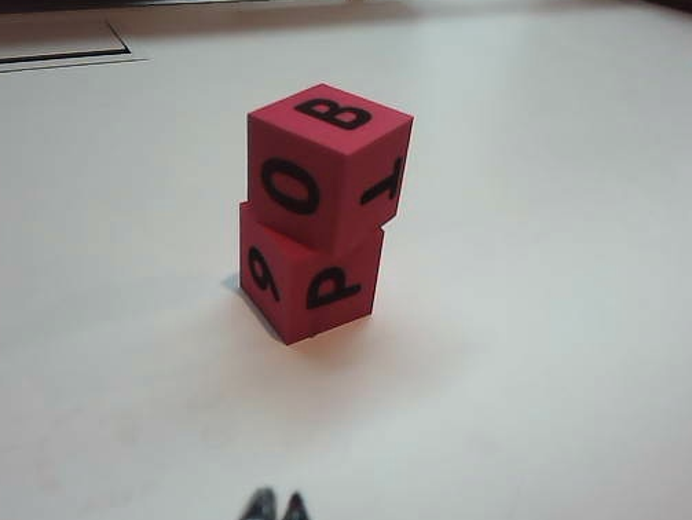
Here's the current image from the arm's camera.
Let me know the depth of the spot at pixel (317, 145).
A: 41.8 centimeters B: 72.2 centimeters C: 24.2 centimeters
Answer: C: 24.2 centimeters
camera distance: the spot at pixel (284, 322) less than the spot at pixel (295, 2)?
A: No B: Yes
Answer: B: Yes
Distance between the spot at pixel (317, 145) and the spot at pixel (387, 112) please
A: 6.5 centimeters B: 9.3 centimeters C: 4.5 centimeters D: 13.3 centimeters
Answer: C: 4.5 centimeters
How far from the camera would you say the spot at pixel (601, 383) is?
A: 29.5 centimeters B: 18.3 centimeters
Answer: A: 29.5 centimeters
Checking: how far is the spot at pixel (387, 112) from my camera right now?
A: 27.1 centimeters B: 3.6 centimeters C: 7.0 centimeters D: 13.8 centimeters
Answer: A: 27.1 centimeters
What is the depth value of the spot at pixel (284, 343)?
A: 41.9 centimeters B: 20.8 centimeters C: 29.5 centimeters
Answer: C: 29.5 centimeters
